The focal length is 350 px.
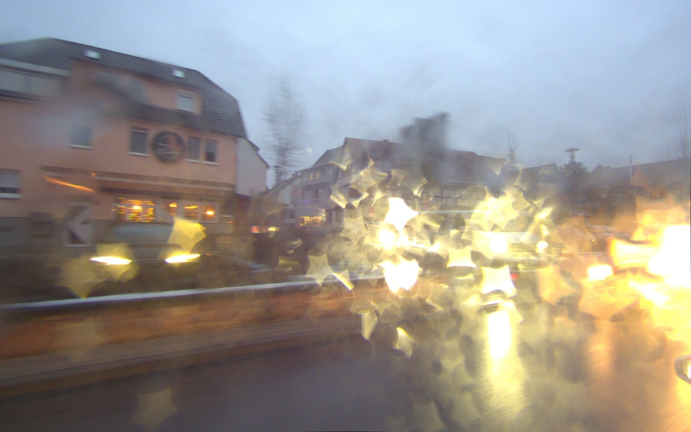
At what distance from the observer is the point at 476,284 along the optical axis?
9087 millimetres

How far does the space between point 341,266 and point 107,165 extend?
1558 centimetres

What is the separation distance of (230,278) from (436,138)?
19.4ft

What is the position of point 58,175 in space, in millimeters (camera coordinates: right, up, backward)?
(-13049, 1854, -15981)

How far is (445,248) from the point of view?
1181 centimetres

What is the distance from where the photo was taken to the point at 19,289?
411cm

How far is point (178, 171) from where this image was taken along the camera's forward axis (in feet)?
65.1

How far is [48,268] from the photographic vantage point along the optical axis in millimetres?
4380

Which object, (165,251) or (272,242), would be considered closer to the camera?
(165,251)

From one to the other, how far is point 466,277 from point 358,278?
5267mm

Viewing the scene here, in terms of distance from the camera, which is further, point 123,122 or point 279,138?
point 123,122

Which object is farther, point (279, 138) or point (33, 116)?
point (33, 116)

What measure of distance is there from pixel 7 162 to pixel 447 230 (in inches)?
756

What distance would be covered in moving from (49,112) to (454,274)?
758 inches

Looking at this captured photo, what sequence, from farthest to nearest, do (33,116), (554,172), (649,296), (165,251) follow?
(554,172) > (33,116) > (649,296) > (165,251)

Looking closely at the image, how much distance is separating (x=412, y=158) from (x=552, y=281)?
487 cm

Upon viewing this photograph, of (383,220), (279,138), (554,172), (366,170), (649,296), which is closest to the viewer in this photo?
(649,296)

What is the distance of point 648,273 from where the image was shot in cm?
596

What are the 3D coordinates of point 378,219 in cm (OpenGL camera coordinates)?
(267, -5, -3100)

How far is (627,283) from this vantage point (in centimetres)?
634

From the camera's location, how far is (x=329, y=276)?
22.4ft

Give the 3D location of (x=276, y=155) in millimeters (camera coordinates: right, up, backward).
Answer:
(-2143, 1813, -10548)

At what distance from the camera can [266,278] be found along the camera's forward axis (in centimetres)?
626
